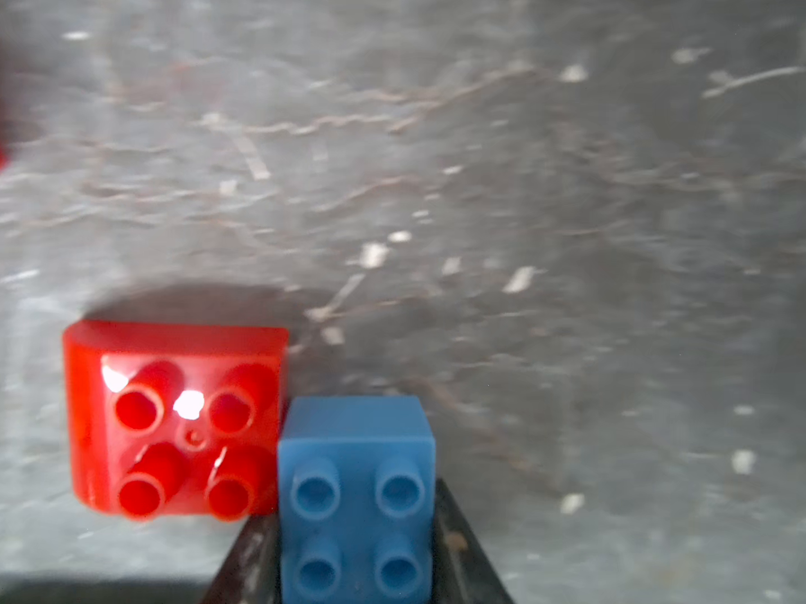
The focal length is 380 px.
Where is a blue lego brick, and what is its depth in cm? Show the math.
Location: (358, 444)
Edge pixels: (279, 506), (433, 506)
Apparent size = 433 − 279 = 154 px
True size ≈ 3.0 cm
Distance from the camera = focal length × true size / apparent size = 380 × 3.0 / 154 = 7.4 cm
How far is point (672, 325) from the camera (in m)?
0.10
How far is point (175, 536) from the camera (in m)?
0.10
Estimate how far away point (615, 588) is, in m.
0.11
